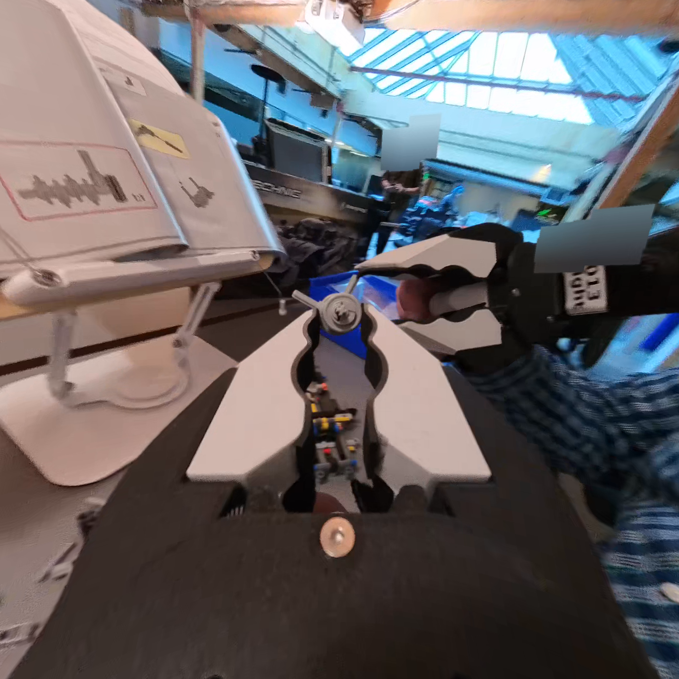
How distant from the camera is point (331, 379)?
1.523ft

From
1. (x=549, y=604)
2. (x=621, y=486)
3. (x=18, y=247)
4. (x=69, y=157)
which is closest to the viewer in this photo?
(x=549, y=604)

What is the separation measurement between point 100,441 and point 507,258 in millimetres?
389

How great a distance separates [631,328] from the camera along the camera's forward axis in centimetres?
371.9

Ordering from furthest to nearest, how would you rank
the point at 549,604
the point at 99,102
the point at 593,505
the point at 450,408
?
the point at 593,505
the point at 99,102
the point at 450,408
the point at 549,604

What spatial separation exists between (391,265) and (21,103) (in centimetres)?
26.9

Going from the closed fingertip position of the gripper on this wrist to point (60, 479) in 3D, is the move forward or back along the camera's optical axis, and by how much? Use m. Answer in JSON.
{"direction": "forward", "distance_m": 0.086}

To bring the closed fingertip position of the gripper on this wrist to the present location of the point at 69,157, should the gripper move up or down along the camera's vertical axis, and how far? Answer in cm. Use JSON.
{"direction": "up", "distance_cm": 11.3}

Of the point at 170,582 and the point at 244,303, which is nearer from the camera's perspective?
the point at 170,582

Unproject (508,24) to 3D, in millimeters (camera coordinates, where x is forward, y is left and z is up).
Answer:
(3036, -1803, 3356)

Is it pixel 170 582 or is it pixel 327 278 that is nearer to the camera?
pixel 170 582

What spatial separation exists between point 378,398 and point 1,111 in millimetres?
298

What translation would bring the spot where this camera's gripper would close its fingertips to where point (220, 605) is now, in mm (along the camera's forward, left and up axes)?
(-110, 18, -54)

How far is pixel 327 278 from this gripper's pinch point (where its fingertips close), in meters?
0.460

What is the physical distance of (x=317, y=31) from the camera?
11.827ft

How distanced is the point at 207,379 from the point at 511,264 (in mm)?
368

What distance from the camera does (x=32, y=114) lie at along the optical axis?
0.632 ft

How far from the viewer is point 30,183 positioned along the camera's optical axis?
18.6 cm

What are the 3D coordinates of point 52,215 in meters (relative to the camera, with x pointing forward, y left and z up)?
(0.191, 0.192, 0.083)

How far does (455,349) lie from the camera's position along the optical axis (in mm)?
178

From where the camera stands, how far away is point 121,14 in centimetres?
275.9

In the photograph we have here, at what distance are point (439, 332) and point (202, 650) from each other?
164 mm

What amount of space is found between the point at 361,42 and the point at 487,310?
5.249 metres

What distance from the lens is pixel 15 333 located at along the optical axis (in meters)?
0.366

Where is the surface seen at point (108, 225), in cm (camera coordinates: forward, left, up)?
(21.0, 17.0, 8.4)

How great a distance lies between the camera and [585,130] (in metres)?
4.739
